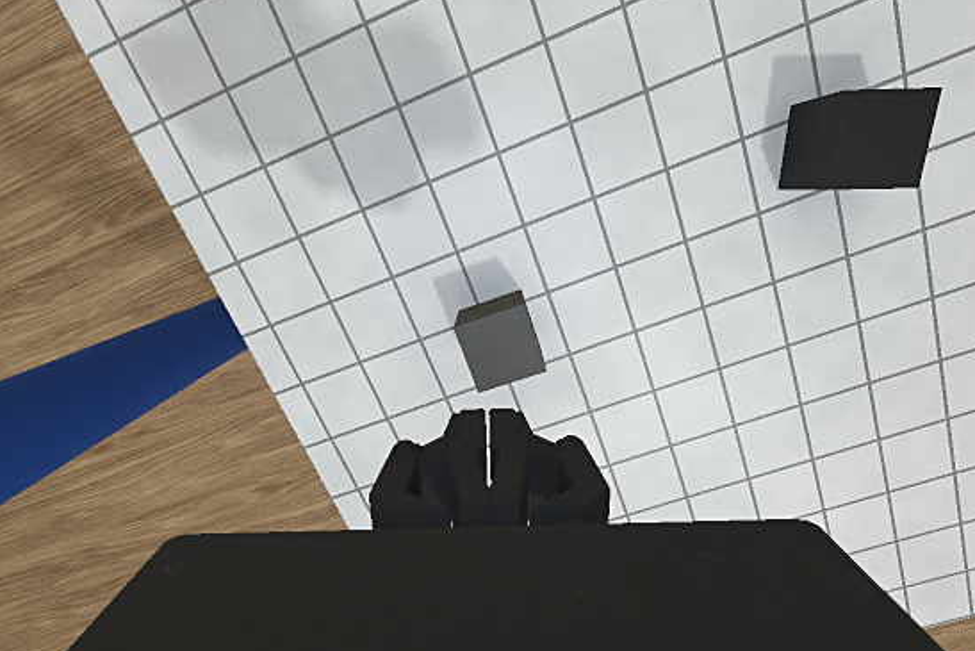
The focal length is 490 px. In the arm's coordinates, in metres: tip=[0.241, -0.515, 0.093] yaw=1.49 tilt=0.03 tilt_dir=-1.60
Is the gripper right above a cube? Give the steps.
Cube: at (499, 341)
Where the gripper would land: (492, 339)
Offset right in the image ≈ 0.004 m
Offset up in the image ≈ -0.001 m
Image right, in the arm's axes = (cos(yaw), sin(yaw)) = (cos(1.49), sin(1.49)) = (0.081, 0.997)
Image up, in the arm's axes = (-sin(yaw), cos(yaw)) = (-0.997, 0.081)
Move = offset right * image right + offset up * image up = 0.004 * (0.081, 0.997) + (-0.001) * (-0.997, 0.081) = (0.001, 0.004) m
Target = tip + move = (0.241, -0.515) + (0.001, 0.004) = (0.242, -0.511) m
Distance to move = sqrt(0.001^2 + 0.004^2) = 0.004 m
Lined up (within 0.02 m)? 0.004 < 0.02, so yes
